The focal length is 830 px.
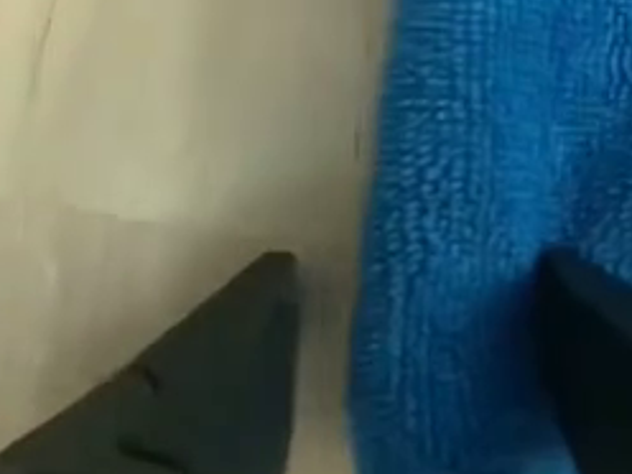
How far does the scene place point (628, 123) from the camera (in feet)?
0.336

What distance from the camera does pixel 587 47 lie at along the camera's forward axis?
10.2 centimetres

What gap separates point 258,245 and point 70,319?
23 millimetres

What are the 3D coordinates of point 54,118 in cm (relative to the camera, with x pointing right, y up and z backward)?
(-3.0, 1.4, -9.7)

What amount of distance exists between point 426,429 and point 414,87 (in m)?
0.039

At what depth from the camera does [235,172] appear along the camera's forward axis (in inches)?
3.88

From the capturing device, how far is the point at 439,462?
9.5cm

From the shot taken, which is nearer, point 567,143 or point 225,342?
point 225,342

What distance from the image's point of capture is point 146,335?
3.89 inches

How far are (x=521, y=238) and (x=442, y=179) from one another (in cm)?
1.2

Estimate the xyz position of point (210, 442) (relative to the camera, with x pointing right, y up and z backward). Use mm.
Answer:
(-8, -15, -64)

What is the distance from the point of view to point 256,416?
81mm

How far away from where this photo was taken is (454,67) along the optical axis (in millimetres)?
95

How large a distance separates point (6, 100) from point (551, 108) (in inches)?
2.57

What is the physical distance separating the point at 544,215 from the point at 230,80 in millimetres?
41

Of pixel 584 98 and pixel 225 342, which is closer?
pixel 225 342

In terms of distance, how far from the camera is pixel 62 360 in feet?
0.322

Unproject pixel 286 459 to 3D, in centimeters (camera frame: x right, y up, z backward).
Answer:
(-0.3, -2.6, -10.0)

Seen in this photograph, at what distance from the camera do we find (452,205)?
3.71 inches

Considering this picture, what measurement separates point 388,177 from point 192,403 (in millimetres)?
38
